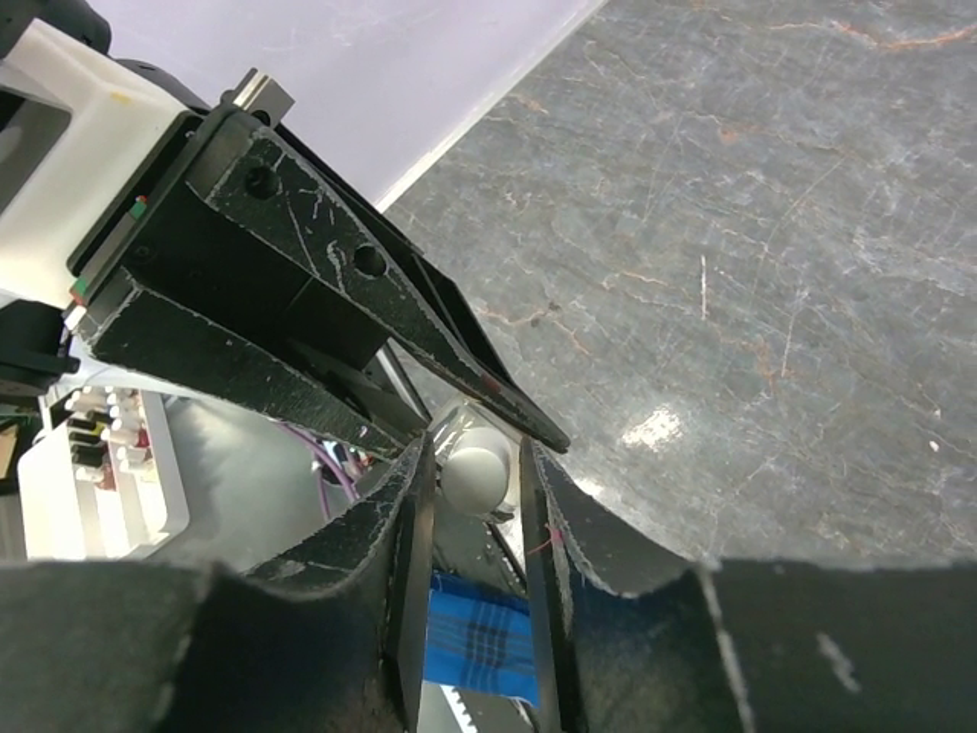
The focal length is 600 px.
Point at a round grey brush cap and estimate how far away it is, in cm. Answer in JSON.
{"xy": [477, 466], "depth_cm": 13.6}
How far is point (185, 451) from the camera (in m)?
0.850
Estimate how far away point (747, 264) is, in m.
0.576
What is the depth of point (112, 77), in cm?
13.1
